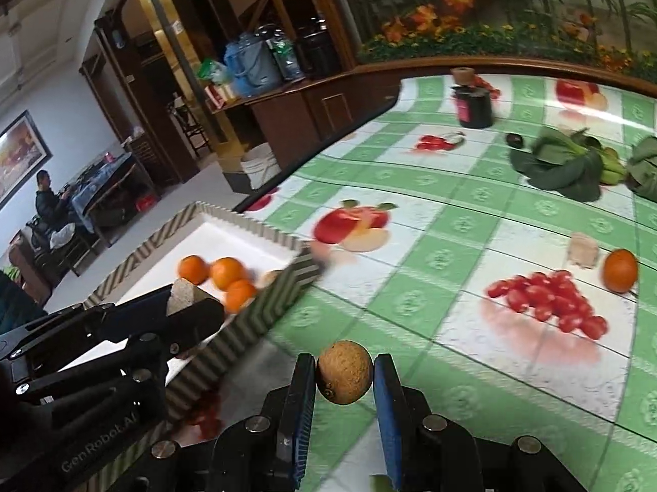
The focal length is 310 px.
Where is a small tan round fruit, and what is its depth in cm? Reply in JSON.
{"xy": [345, 363], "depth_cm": 11.3}
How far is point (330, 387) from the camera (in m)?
0.112
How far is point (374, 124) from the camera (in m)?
0.502
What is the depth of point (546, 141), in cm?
25.5
